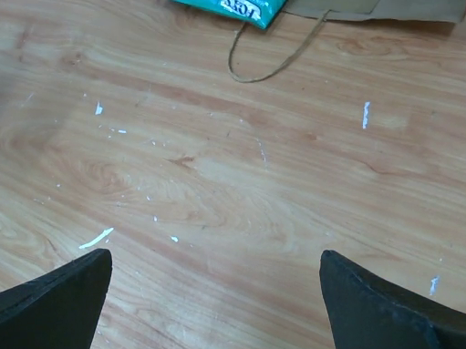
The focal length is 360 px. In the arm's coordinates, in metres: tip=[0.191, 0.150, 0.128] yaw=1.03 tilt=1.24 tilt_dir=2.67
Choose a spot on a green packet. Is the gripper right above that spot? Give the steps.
Green packet: pixel (256, 10)
Going straight down, the gripper lands at: (253, 297)
Gap right in the image ≈ 0.013 m
Gap up in the image ≈ 0.261 m
Image right, in the arm's axes = (cos(yaw), sin(yaw)) = (cos(1.03), sin(1.03)) = (0.515, 0.857)
Image up, in the arm's axes = (-sin(yaw), cos(yaw)) = (-0.857, 0.515)
Move = gap right × image right + gap up × image up = 0.013 × (0.515, 0.857) + 0.261 × (-0.857, 0.515) = (-0.217, 0.146) m
Target = tip + move = (0.191, 0.150) + (-0.217, 0.146) = (-0.026, 0.296) m
Length of the move = √((-0.217)² + 0.146²) = 0.262 m
Lined up (within 0.02 m)? 0.262 ≥ 0.02, so no
